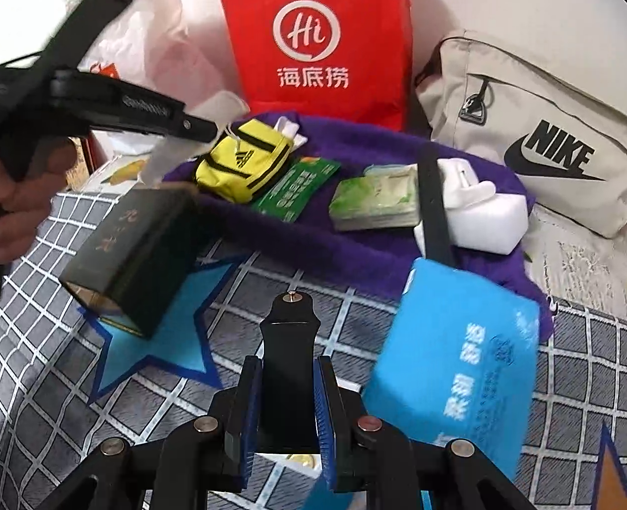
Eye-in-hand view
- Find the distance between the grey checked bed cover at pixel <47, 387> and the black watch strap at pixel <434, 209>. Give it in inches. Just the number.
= 14.0
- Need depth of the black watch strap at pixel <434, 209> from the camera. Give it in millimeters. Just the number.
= 229
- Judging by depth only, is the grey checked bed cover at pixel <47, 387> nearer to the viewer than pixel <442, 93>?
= Yes
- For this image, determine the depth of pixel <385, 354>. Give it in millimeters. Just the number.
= 139
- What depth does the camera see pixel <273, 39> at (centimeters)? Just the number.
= 32.4
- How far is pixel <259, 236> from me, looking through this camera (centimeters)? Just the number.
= 24.7
